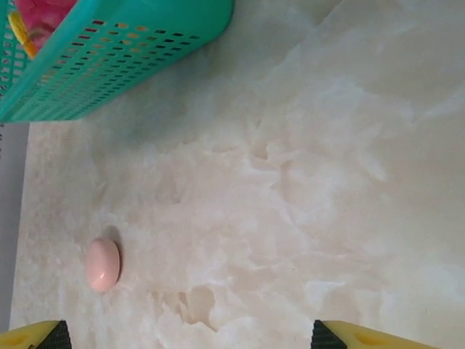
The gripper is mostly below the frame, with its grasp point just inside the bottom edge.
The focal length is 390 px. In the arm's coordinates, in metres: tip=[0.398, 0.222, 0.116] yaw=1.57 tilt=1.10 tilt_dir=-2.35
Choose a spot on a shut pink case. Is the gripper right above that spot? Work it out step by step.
Shut pink case: at (104, 264)
Spot straight below the gripper: (401, 315)
Gap right in the picture ≈ -0.242 m
Gap up in the picture ≈ 0.030 m
Picture right, in the arm's axes = (cos(yaw), sin(yaw)) = (cos(1.57), sin(1.57)) = (0.001, 1.000)
Picture up, in the arm's axes = (-sin(yaw), cos(yaw)) = (-1.000, 0.001)
Move = gap right × picture right + gap up × picture up = -0.242 × (0.001, 1.000) + 0.030 × (-1.000, 0.001) = (-0.030, -0.242) m
Goal = tip + move = (0.398, 0.222) + (-0.030, -0.242) = (0.368, -0.020) m
Distance to move = √((-0.030)² + (-0.242)²) = 0.244 m
Lined up (within 0.02 m)? 0.244 ≥ 0.02, so no
